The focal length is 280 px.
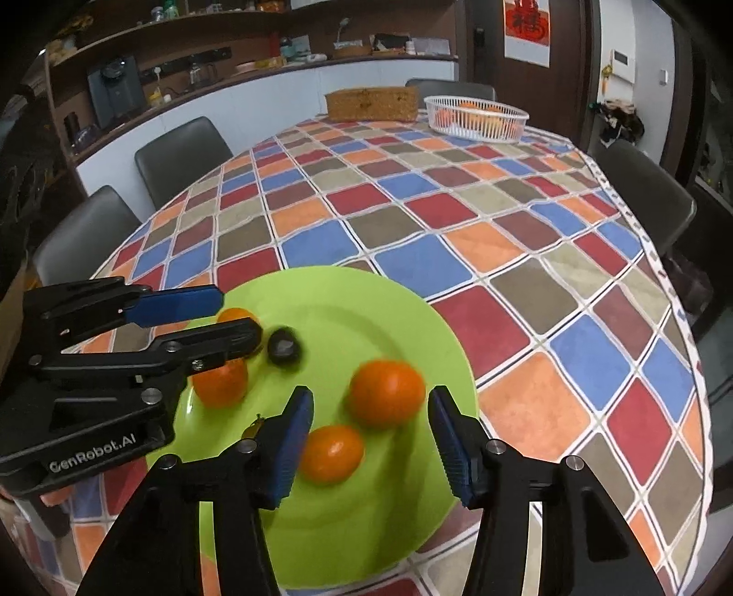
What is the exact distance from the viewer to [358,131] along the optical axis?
22.48 inches

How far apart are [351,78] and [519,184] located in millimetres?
1633

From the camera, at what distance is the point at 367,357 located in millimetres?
181

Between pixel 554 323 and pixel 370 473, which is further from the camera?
pixel 554 323

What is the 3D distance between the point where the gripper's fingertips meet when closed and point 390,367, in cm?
2.0

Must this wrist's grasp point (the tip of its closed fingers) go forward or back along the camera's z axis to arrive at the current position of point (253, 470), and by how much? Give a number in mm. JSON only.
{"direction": "back", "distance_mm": 60}

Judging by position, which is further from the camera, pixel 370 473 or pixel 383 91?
pixel 383 91

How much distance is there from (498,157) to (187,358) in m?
0.55

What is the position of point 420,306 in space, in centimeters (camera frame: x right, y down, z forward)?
(3.3, -0.6, 18.7)

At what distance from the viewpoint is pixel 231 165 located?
0.53 m

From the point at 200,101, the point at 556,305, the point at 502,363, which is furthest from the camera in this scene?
the point at 200,101

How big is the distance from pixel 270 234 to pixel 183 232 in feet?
0.56

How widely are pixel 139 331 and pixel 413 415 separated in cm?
27.7

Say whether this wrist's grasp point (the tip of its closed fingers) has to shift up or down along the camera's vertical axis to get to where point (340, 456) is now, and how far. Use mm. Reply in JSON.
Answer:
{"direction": "down", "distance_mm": 30}

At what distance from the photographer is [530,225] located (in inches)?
10.98

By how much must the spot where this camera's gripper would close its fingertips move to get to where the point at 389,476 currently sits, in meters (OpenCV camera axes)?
(0.009, 0.047, 0.001)

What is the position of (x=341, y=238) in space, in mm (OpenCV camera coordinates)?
(-30, -78, 277)

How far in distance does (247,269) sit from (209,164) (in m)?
0.92

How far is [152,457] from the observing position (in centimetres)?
12.4

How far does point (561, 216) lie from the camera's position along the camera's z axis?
0.966 feet

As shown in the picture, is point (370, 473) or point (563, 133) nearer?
point (370, 473)

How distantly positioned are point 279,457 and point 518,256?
261 mm

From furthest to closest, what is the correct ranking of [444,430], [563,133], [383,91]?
[563,133]
[383,91]
[444,430]

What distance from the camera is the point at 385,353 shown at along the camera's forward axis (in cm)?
18.0

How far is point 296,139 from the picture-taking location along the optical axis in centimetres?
58.7

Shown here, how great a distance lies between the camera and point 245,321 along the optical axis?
0.405ft

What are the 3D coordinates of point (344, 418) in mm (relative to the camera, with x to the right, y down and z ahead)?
(-16, 60, 157)
